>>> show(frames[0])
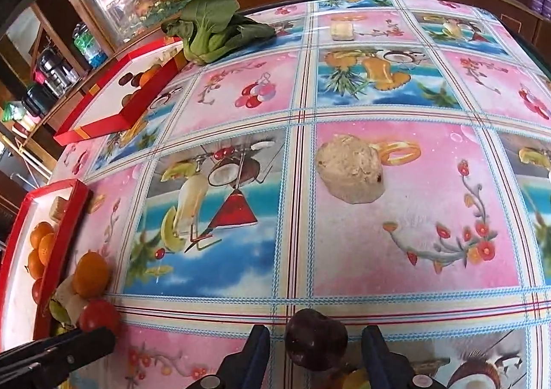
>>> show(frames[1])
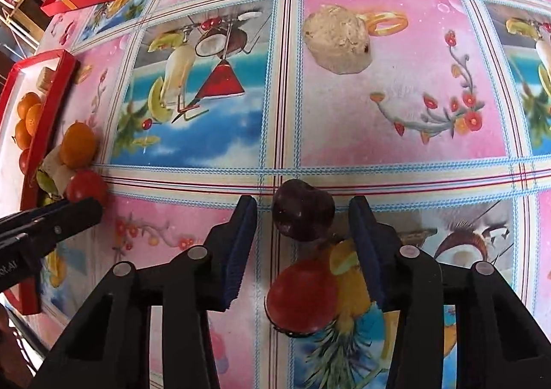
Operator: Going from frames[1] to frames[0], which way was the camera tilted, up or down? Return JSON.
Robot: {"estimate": "up"}
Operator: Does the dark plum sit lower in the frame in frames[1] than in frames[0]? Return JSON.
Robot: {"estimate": "no"}
